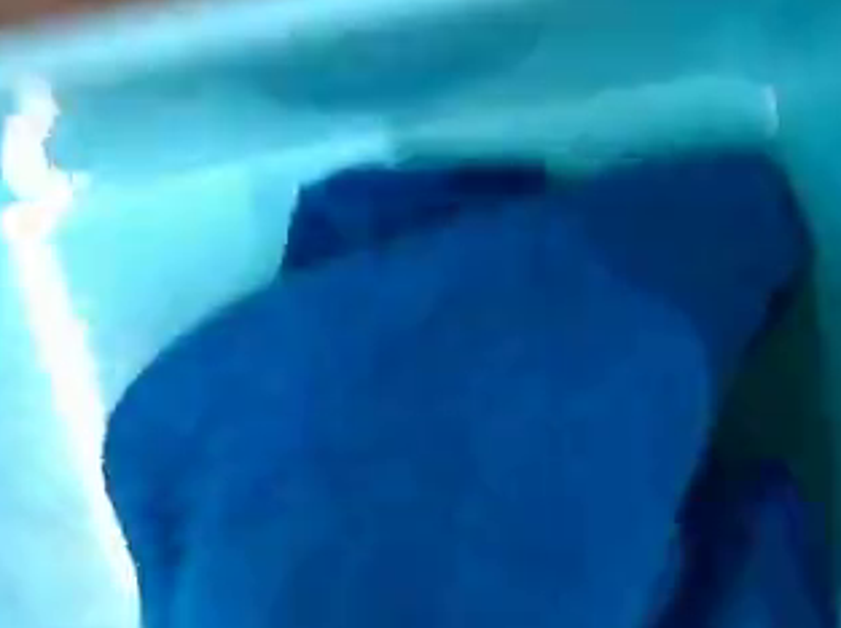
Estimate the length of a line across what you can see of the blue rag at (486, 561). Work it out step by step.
Real size ≈ 12.5 cm
Edge pixels: (141, 588), (814, 536)
Size in pixels = √((814 - 141)² + (588 - 536)²) = 675 px
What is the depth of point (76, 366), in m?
0.216
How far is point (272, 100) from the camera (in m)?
0.198
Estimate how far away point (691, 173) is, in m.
0.198
